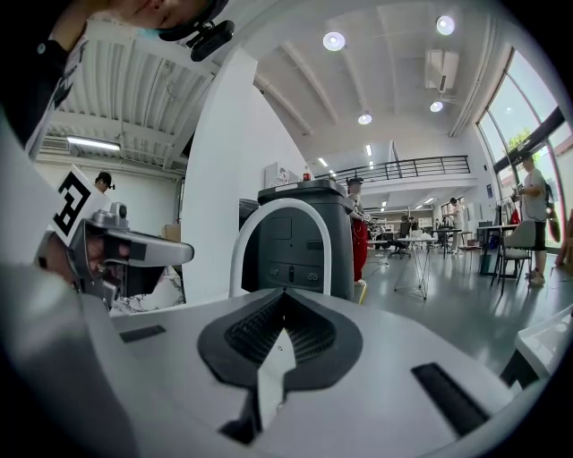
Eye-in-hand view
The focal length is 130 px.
depth of the surface at (186, 148)
Answer:
6.9 feet.
Give me the range from the camera to the surface at (337, 176).
Answer:
17.9 feet.
Could you tell me how far apart the surface at (186, 148) and the surface at (312, 159) really are?
Answer:
16.0 feet.
